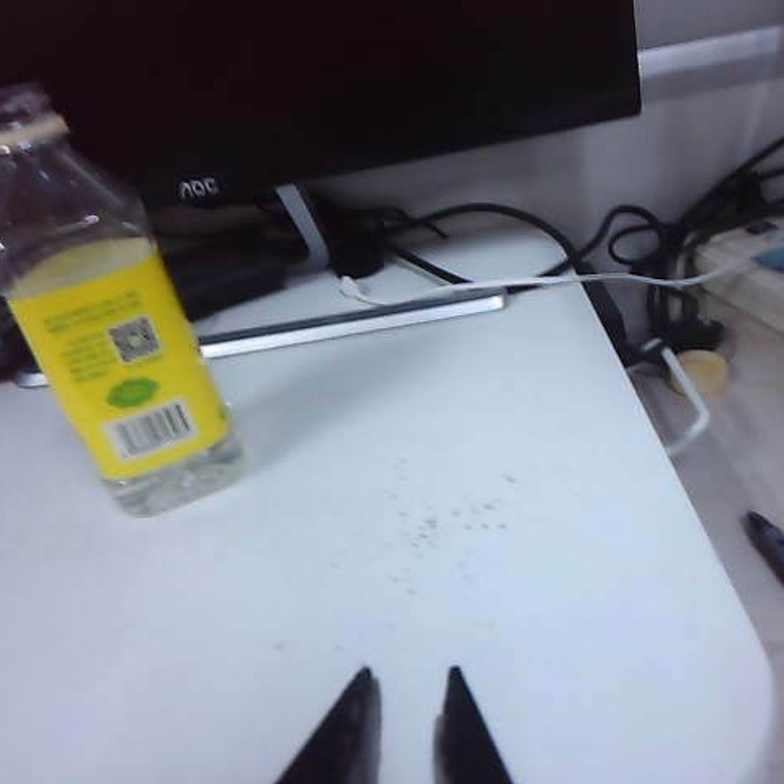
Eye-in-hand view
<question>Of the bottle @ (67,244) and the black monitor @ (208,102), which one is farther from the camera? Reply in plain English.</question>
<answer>Of the black monitor @ (208,102) and the bottle @ (67,244), the one farther from the camera is the black monitor.</answer>
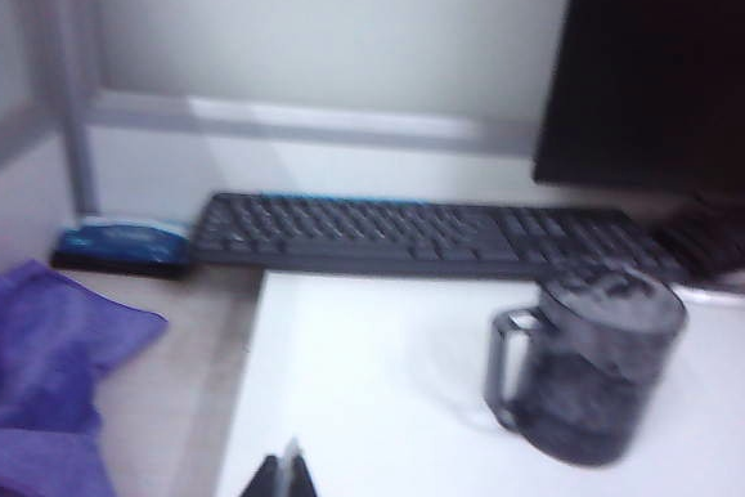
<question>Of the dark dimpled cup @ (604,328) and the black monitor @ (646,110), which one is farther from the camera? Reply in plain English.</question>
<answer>Of the black monitor @ (646,110) and the dark dimpled cup @ (604,328), the one farther from the camera is the black monitor.</answer>
